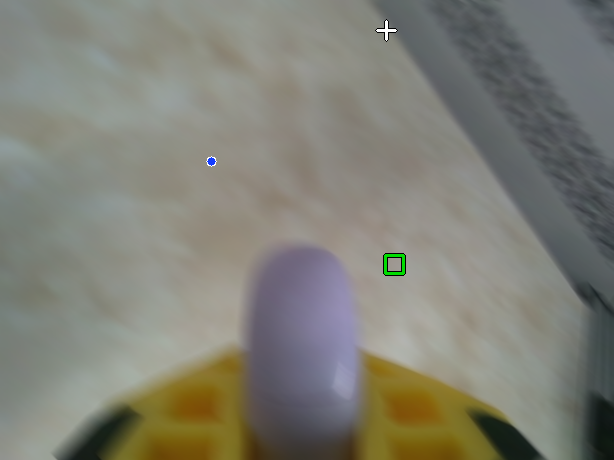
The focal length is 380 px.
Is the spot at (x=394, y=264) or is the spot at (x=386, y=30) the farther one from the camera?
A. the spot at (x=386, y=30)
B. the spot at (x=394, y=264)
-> A
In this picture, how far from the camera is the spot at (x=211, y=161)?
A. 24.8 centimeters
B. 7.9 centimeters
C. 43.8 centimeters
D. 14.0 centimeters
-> A
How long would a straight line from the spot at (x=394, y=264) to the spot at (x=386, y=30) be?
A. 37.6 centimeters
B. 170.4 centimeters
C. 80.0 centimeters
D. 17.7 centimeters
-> A
